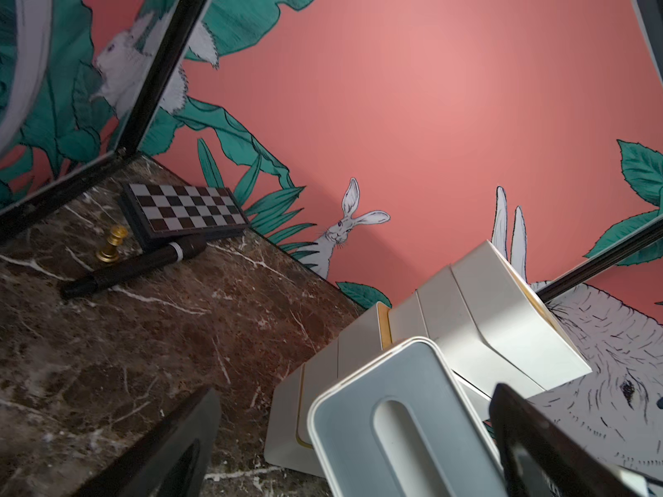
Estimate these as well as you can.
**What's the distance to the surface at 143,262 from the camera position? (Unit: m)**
The depth is 0.501 m.

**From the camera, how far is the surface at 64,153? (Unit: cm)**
Roughly 52.3 cm from the viewpoint.

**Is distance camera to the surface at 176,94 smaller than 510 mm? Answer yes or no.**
No.

